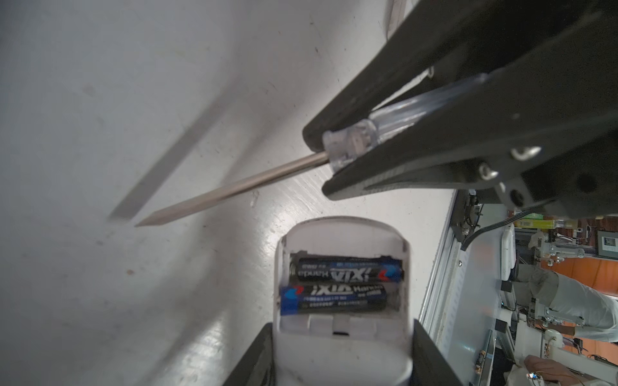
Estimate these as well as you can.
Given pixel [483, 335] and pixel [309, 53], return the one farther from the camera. pixel [483, 335]
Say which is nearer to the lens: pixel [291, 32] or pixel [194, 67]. pixel [194, 67]
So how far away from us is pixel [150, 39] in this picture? approximately 0.080 meters
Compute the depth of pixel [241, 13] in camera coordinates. approximately 0.102 meters
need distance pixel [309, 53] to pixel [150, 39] approximately 0.080 meters
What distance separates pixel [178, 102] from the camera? approximately 0.086 meters
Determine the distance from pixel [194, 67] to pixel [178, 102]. approximately 0.016 meters
